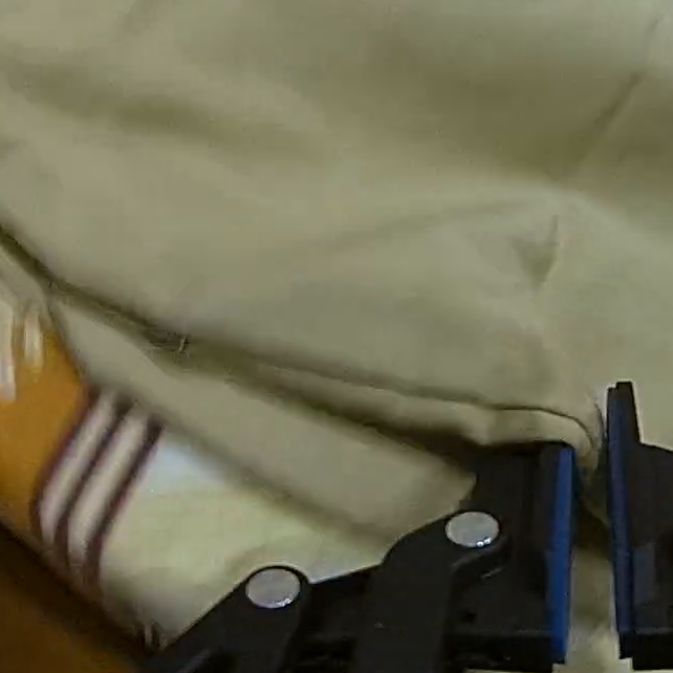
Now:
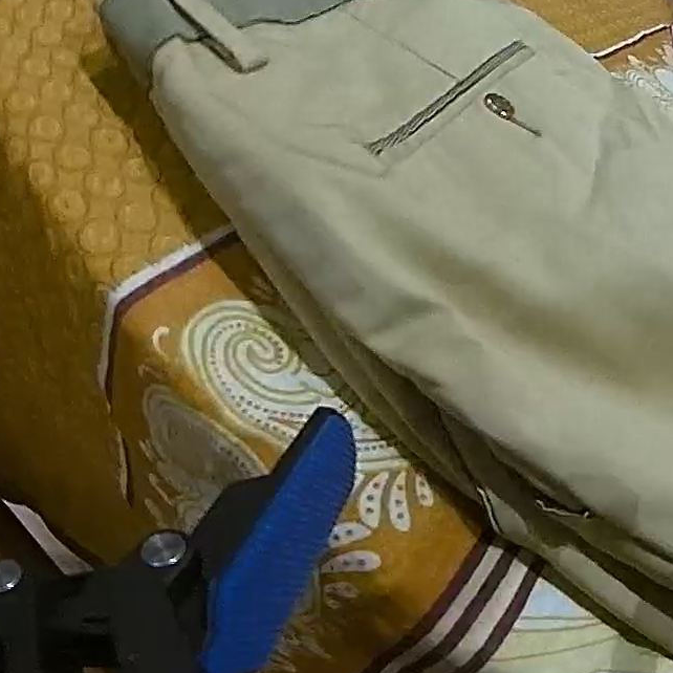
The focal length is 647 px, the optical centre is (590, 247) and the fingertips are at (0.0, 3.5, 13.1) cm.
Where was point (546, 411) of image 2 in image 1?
[147, 220]
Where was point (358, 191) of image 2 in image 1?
out of view
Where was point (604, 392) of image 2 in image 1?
[256, 179]
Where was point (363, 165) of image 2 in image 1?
out of view
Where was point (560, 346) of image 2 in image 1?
[195, 129]
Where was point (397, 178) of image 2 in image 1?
out of view
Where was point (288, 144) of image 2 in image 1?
out of view
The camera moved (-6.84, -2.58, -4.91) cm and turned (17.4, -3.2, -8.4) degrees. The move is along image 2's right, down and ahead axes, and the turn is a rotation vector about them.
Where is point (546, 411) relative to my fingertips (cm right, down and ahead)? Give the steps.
Same point in image 1: (147, 220)
Lens distortion: too large to triangulate
Estimated depth ≈ 14.1 cm
Right of the camera = (x − centre x) × depth ÷ focal length = (546 − 590) × 14.1 ÷ 647 = -1.0 cm
Down from the camera = (y − centre y) × depth ÷ focal length = (411 − 247) × 14.1 ÷ 647 = 3.6 cm
From the fingertips = (right, down, depth) − fingertips = (-1.0, 3.6, 14.1) − (0.0, 3.5, 13.1) = (-1.0, 0.1, 1.0) cm
Between the fingers? maybe
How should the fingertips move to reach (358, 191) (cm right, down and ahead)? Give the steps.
Same point in image 1: out of view, so can't triangulate
Estimated depth ≈ 15.2 cm
Right of the camera ≈ -5.7 cm
Down from the camera ≈ -1.4 cm
From the fingertips = (right, down, depth) − fingertips = (-5.7, -1.4, 15.2) − (0.0, 3.5, 13.1) = (-5.7, -4.9, 2.1) cm
Between the fingers? no
